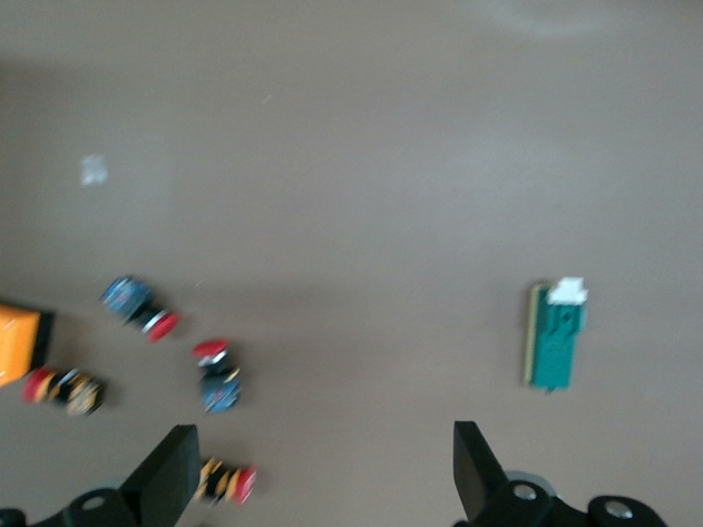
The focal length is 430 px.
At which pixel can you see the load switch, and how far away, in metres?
(555, 333), 0.483 metres

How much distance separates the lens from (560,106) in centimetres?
49.7

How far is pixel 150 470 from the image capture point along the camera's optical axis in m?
0.12

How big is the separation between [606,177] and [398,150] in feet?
0.82

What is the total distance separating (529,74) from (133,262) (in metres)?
0.51

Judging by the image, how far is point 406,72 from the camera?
49.2 cm

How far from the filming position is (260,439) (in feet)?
1.73

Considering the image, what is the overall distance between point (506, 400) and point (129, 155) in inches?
20.99

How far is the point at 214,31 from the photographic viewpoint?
1.589ft

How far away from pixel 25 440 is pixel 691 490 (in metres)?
0.83

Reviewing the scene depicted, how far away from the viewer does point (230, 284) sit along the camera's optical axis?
0.51m

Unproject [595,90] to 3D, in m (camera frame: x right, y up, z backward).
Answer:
(0.283, 0.200, -0.496)

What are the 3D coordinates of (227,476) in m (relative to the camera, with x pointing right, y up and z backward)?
(-0.147, -0.252, -0.507)

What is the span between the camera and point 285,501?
0.53 metres

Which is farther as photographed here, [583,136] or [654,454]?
[654,454]

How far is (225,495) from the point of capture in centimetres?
50.4
